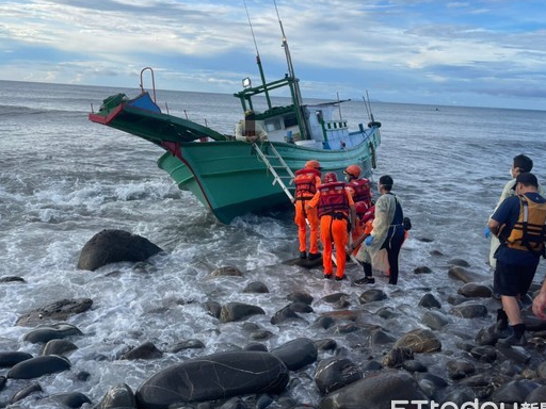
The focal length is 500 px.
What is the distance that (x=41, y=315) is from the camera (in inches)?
298

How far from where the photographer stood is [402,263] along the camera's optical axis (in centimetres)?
1026

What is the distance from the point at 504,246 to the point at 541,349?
154 cm

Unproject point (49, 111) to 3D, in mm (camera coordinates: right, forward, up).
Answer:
(-23719, 52727, 9909)

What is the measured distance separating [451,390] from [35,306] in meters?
6.28

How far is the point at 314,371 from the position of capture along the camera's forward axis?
5.89 metres

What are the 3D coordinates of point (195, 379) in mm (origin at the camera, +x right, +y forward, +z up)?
(-811, 5299, -1837)

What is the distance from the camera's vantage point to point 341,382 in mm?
5429

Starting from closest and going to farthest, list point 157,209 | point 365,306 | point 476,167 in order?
point 365,306, point 157,209, point 476,167

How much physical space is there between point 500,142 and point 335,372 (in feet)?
164

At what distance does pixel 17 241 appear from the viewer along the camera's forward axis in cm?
1156

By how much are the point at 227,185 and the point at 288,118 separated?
12.3ft

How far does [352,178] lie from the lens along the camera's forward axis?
31.6 feet

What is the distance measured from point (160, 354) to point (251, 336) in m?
1.25

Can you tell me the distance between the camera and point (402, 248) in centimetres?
1137

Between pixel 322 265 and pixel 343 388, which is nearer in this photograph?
pixel 343 388

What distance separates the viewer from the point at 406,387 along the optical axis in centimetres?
481

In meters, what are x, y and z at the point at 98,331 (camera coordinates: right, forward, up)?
(-2.44, 7.05, -1.78)

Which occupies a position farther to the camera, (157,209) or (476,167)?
(476,167)

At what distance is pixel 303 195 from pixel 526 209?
15.9ft

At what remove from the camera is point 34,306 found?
8.02 meters

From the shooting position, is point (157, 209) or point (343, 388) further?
point (157, 209)

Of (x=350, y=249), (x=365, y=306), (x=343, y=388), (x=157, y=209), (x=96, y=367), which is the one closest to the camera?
(x=343, y=388)
